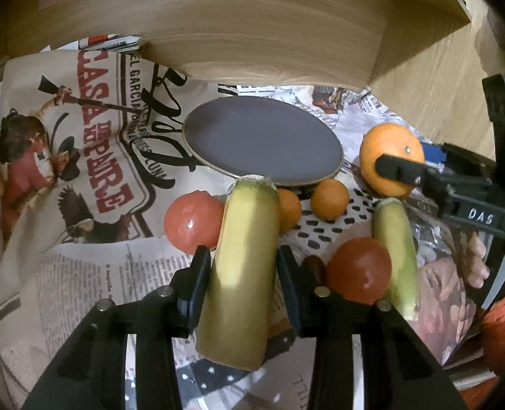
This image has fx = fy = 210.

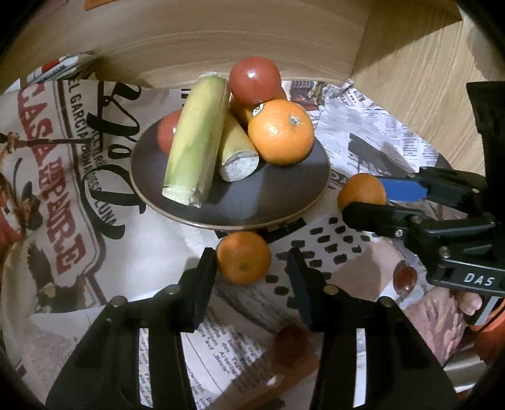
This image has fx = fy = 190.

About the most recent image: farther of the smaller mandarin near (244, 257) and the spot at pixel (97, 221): the spot at pixel (97, 221)
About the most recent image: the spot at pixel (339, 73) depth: 339 mm
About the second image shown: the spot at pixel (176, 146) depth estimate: 122 mm
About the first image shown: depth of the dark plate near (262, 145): 242 mm
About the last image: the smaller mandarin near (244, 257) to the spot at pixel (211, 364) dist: 71 mm
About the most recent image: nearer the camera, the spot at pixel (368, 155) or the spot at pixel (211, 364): the spot at pixel (211, 364)
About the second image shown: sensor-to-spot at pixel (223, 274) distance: 112 mm
